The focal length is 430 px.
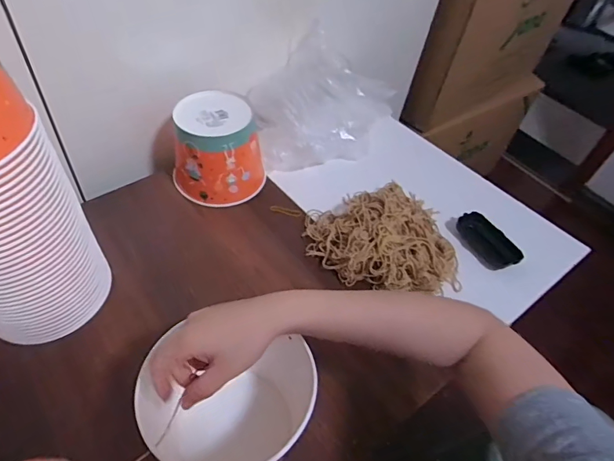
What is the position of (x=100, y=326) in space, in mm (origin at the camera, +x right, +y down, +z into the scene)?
(-281, 129, 567)

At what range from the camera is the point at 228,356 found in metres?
0.344

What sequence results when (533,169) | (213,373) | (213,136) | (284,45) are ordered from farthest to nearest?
(533,169) → (284,45) → (213,136) → (213,373)

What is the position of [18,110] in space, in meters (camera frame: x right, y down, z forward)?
(-0.271, -0.113, 0.388)

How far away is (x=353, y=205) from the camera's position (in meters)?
0.696

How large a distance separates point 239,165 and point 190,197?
114 mm

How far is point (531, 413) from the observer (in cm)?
32.7

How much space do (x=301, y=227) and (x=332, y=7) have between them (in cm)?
78.4

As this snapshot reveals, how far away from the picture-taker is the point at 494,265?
28.64 inches

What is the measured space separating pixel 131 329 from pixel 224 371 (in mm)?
281

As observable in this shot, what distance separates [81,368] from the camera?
0.524 m

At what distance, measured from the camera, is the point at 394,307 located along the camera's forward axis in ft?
1.303

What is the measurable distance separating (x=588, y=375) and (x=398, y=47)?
0.893m

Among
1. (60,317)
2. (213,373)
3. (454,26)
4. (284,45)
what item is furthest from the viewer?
(454,26)

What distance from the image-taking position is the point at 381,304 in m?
0.399

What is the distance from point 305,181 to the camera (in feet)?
3.321

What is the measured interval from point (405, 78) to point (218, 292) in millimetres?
911

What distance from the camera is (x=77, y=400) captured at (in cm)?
49.9

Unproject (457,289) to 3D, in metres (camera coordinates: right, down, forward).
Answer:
(0.235, 0.092, 0.683)

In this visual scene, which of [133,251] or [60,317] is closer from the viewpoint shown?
[60,317]

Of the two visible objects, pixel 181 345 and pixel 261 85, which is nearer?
pixel 181 345

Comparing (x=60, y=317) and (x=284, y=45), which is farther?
(x=284, y=45)

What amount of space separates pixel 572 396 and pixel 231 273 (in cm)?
44.9
